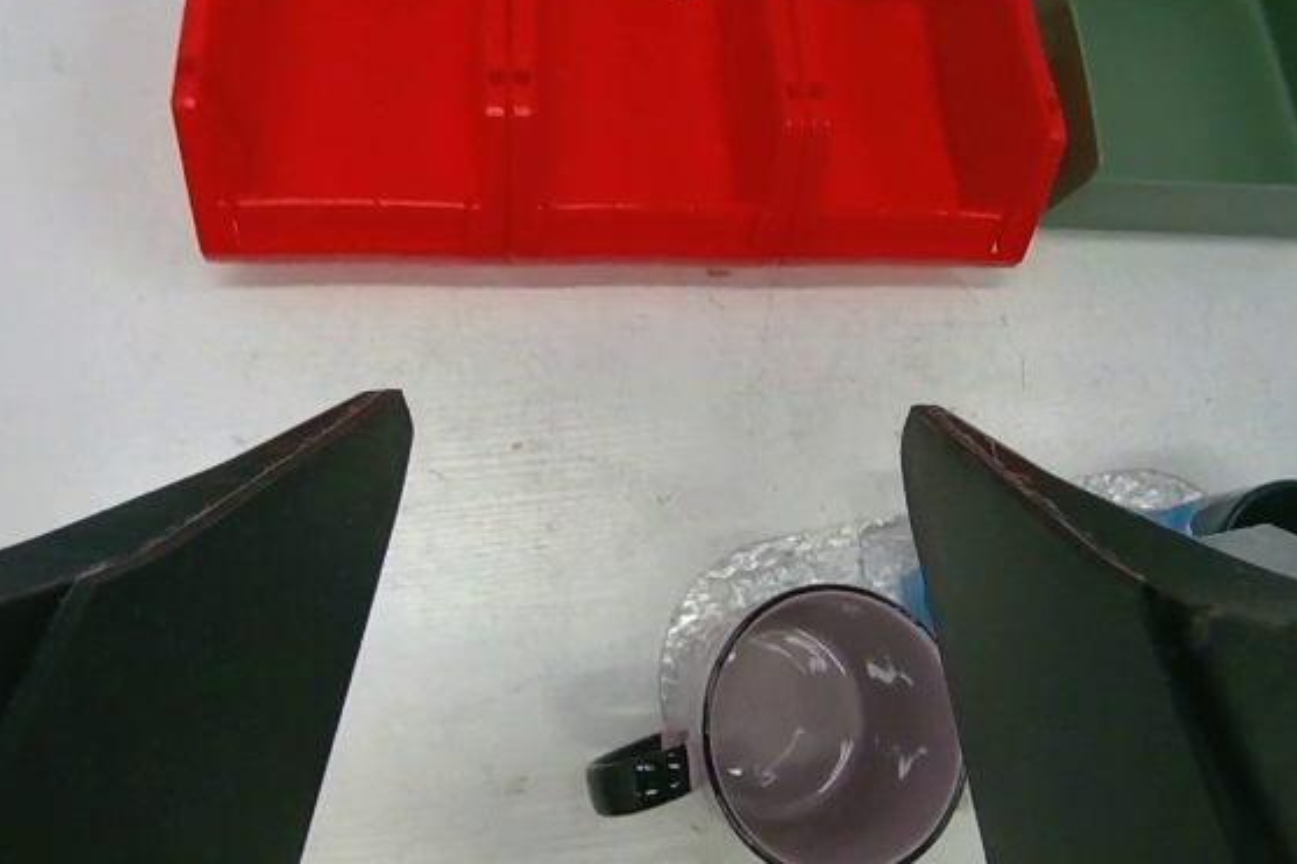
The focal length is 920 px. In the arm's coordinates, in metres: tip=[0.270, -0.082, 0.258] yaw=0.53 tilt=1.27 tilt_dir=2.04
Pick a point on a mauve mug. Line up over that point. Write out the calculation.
Mauve mug: pixel (813, 725)
Going straight down, the gripper lands at: (547, 575)
Error right in the picture ≈ 0.108 m
Error up in the picture ≈ -0.054 m
Picture right, in the arm's axes = (cos(yaw), sin(yaw)) = (cos(0.53), sin(0.53)) = (0.863, 0.506)
Picture up, in the arm's axes = (-sin(yaw), cos(yaw)) = (-0.506, 0.863)
Move = error right × picture right + error up × picture up = 0.108 × (0.863, 0.506) + (-0.054) × (-0.506, 0.863) = (0.121, 0.008) m
Goal = tip + move = (0.270, -0.082) + (0.121, 0.008) = (0.391, -0.074) m
Distance to move = √(0.121² + 0.008²) = 0.121 m
Already lined up (within 0.02 m)? 0.121 ≥ 0.02, so no
